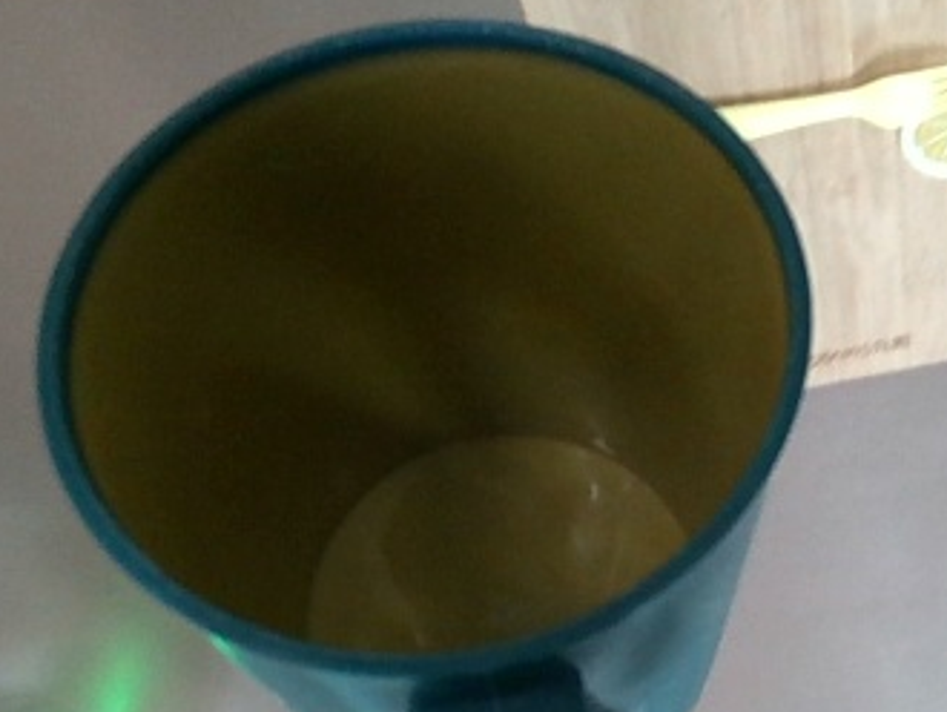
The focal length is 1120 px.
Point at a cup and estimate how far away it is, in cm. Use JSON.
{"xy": [423, 354], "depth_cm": 18.8}
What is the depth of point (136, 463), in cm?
13.6
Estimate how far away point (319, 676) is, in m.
0.107
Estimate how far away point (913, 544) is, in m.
0.839
